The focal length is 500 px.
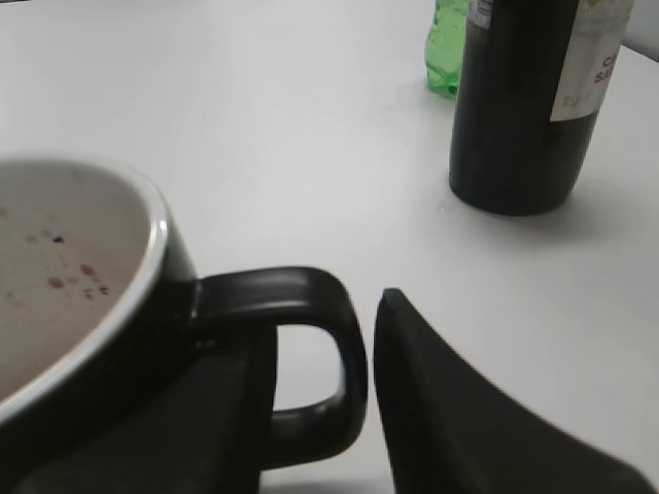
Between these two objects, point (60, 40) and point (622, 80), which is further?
point (60, 40)

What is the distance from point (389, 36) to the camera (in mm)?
443

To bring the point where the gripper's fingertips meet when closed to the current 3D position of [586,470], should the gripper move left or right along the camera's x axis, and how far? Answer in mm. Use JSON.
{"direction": "right", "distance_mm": 30}

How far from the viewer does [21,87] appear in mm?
394

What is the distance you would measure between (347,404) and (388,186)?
150mm

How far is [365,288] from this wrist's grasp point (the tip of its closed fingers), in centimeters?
7.2

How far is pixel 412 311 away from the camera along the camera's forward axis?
0.107 metres

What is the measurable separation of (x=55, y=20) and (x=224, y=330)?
59.8 centimetres

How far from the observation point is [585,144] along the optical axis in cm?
21.5

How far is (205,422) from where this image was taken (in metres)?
0.070

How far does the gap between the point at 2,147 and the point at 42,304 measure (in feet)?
0.740

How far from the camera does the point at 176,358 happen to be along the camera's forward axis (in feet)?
0.286

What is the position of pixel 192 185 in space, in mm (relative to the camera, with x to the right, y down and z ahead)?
(-72, -22, 261)

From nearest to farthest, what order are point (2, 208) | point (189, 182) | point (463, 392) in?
point (463, 392), point (2, 208), point (189, 182)

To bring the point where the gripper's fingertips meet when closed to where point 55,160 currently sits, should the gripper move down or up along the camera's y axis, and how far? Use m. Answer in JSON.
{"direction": "up", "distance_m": 0.041}

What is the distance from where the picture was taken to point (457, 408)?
0.074 meters

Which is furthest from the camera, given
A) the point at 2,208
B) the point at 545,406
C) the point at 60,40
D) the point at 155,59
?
the point at 60,40

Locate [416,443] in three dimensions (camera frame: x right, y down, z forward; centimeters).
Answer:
(1.4, 3.5, 8.3)

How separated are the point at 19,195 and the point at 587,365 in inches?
6.55

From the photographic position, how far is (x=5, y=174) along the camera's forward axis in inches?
4.53

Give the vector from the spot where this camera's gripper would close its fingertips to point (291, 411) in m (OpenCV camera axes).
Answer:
(-0.008, 0.017, -0.002)

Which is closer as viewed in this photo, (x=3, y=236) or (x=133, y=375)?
(x=133, y=375)

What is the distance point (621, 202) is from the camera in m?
0.228

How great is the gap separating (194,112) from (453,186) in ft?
0.608

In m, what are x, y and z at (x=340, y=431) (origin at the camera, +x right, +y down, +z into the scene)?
(0.002, 0.046, 0.114)

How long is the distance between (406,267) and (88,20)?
51.3 centimetres

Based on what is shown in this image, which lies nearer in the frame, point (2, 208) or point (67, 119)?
point (2, 208)
